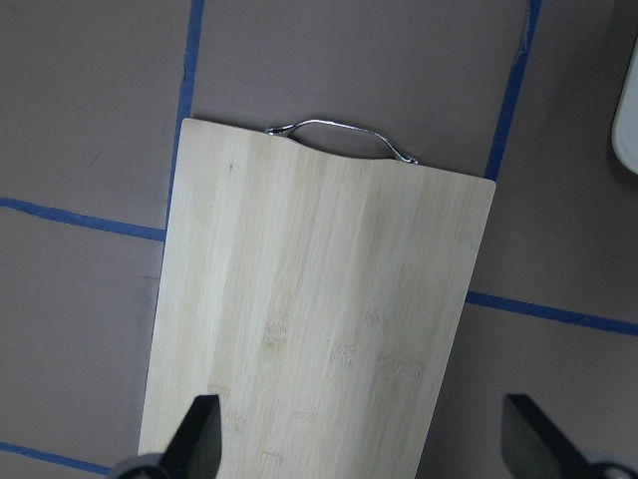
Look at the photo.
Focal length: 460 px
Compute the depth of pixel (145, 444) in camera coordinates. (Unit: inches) 16.1 in.
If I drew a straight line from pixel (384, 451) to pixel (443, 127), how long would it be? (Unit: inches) 10.6 in.
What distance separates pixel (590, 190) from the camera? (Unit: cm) 34.8 cm.
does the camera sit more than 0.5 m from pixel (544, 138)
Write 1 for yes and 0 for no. 0
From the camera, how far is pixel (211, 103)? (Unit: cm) 35.9 cm.
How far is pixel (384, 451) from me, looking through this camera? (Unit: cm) 38.9 cm.
